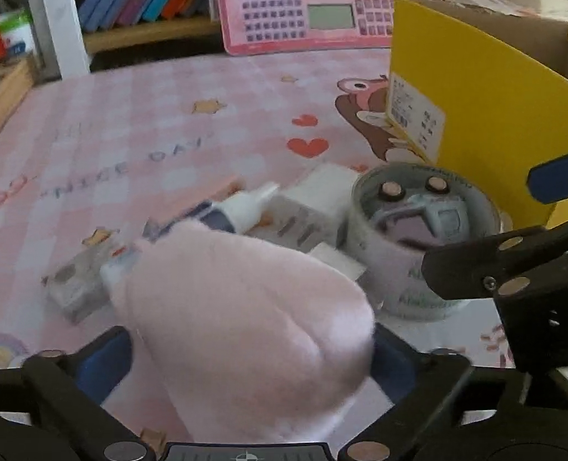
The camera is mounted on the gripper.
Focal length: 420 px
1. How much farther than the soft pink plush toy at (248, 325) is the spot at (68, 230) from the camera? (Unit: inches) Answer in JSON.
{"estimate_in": 5.5}
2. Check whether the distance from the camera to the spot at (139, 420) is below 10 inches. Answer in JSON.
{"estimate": true}
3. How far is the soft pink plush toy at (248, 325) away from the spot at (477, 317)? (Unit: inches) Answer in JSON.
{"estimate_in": 5.7}
